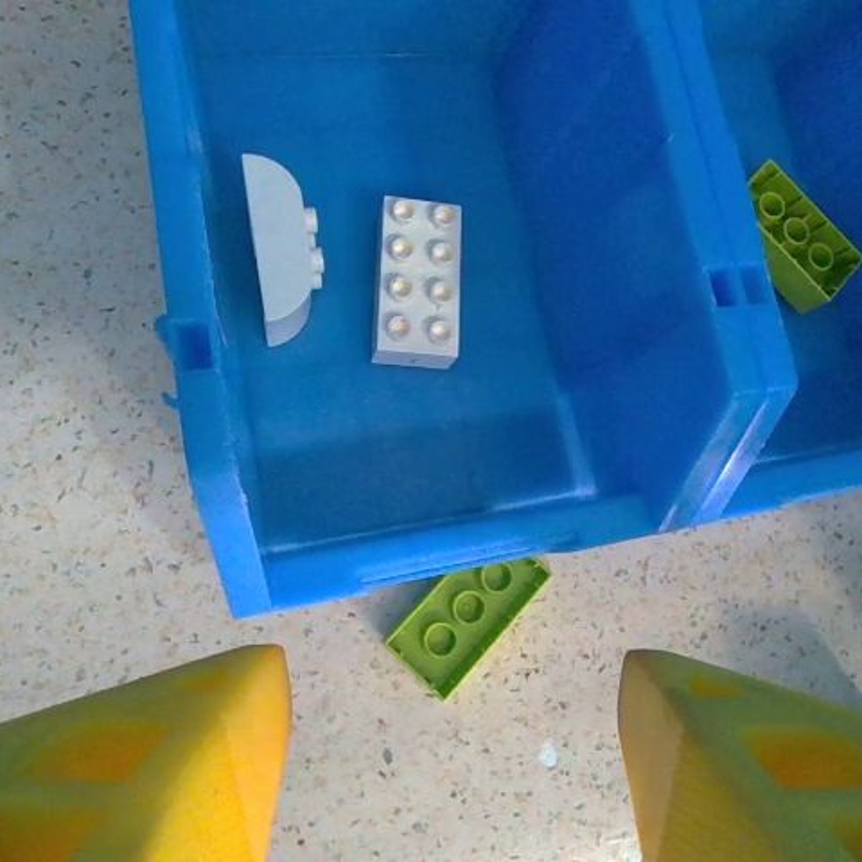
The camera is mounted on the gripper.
Measured against the claw, the shallow blue plastic tray at [211, 449] lies left.
Depth-wise, along the approach, the shallow blue plastic tray at [211, 449] lies in front of the fingers by 2.8 inches.
